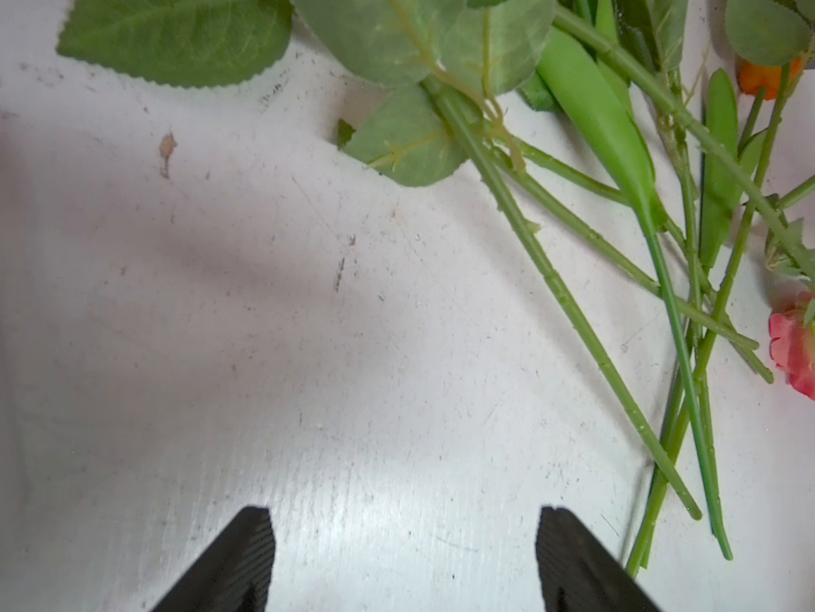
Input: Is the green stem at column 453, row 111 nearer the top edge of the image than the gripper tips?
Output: yes
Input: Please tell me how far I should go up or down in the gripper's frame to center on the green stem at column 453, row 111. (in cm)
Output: up: 7
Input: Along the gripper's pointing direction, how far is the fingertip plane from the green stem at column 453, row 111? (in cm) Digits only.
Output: 7
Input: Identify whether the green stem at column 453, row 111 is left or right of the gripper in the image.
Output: right
